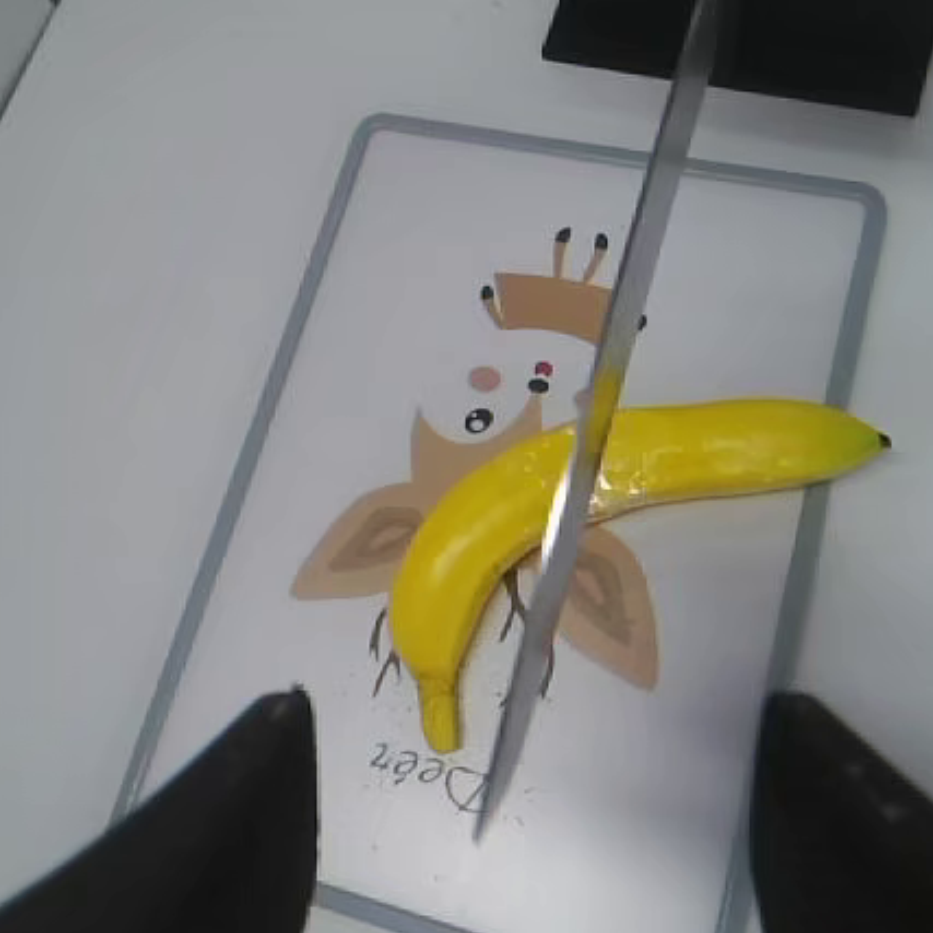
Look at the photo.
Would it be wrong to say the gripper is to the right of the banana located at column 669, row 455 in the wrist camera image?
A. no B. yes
B
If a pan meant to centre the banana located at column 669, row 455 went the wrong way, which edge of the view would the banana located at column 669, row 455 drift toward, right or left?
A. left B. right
B
